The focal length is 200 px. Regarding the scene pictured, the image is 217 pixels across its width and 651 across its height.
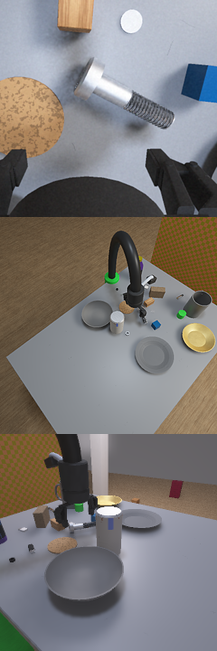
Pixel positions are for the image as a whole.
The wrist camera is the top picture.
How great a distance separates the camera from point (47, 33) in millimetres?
183

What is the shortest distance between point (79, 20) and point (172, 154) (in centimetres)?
17.3

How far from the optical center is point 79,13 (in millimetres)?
157

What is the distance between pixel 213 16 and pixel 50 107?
17.9 cm

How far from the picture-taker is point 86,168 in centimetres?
22.7

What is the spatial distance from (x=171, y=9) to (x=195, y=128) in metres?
0.124

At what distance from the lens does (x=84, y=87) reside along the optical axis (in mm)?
165

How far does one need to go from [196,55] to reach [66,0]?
136 mm

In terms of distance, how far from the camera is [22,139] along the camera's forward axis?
0.202 m

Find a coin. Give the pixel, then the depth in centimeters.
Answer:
(131,21), 19.1 centimeters

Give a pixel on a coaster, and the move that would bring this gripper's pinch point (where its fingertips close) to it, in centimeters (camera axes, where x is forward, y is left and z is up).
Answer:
[20,116], offset (4.4, 7.1, 2.9)

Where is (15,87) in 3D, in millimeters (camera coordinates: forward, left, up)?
(187, 90, 20)

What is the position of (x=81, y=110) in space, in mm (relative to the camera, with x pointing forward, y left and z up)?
(208, 28, -2)

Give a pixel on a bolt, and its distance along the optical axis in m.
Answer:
(120, 95), 0.180 m

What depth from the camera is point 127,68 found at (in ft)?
0.670

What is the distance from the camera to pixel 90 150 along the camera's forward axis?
0.221 metres

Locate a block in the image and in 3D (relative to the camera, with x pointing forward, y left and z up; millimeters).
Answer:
(211,83), at (188, -88, 22)

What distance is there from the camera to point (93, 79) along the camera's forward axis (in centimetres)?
16.4
